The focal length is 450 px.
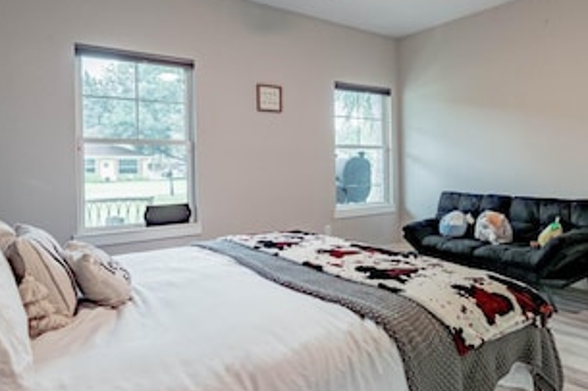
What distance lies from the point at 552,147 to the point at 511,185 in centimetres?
59

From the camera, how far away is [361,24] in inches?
197

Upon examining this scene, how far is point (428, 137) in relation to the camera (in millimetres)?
5207

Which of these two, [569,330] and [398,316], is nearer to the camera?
[398,316]

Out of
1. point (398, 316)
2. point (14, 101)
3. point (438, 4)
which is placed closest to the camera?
point (398, 316)

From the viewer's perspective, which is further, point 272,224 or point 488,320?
point 272,224

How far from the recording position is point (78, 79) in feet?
12.6

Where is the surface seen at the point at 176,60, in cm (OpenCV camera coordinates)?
(-96, -119, 411)

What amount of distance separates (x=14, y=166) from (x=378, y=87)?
3669 millimetres

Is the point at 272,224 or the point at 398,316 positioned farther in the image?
the point at 272,224

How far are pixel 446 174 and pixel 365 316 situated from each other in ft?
12.7

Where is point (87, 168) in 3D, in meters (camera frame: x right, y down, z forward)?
(-1.58, -0.24, 3.98)

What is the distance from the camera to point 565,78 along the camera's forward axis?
12.3 ft

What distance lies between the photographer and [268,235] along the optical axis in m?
3.16

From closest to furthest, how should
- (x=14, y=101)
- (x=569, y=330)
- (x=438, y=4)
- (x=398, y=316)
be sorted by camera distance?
(x=398, y=316)
(x=569, y=330)
(x=14, y=101)
(x=438, y=4)

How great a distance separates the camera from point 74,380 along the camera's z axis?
1277 mm

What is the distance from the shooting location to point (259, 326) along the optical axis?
1.52 metres

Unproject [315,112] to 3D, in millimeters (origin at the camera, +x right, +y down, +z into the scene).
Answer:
(287, -923, 4918)

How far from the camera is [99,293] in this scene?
1.94 m

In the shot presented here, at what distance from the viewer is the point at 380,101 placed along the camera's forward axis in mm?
5589

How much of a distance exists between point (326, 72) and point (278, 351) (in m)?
4.07

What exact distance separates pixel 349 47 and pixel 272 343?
14.4 feet

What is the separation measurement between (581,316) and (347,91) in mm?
3417
